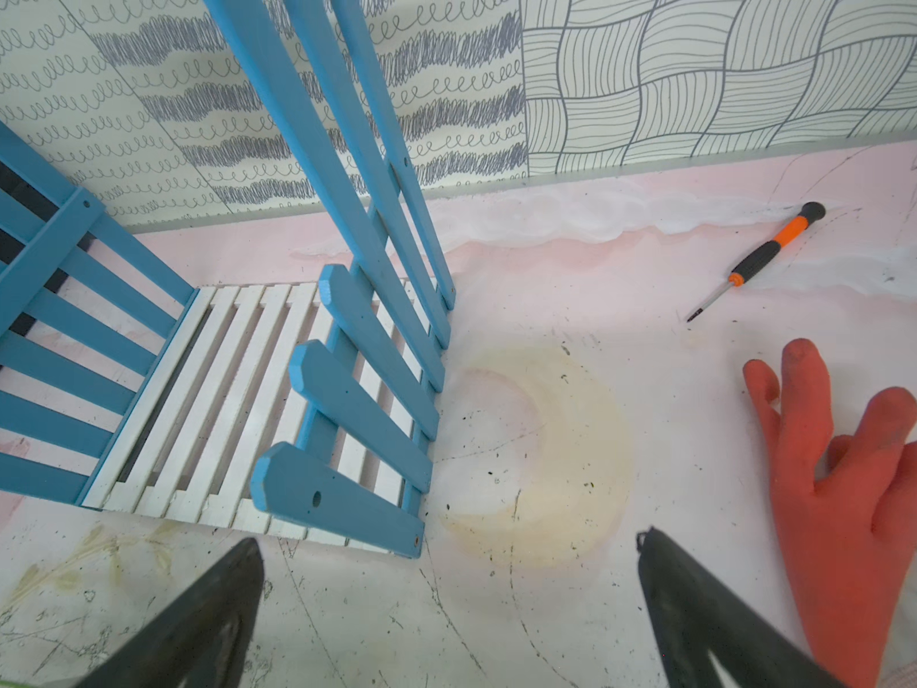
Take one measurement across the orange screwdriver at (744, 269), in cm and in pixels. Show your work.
Physical span: about 13.8 cm
Opposite edges: (686, 319), (821, 204)
Span in the image = sqrt((821 - 686)^2 + (319 - 204)^2) = 177 px
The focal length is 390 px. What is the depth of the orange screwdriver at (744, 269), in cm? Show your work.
Depth = focal length * physical span / span in the image = 390 * 13.8 / 177 = 30.4 cm
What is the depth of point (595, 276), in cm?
33.5
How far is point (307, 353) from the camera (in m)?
0.144
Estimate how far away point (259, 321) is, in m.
0.368
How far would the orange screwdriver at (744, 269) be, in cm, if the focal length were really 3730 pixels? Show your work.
Depth = focal length * physical span / span in the image = 3730 * 13.8 / 177 = 290.8 cm
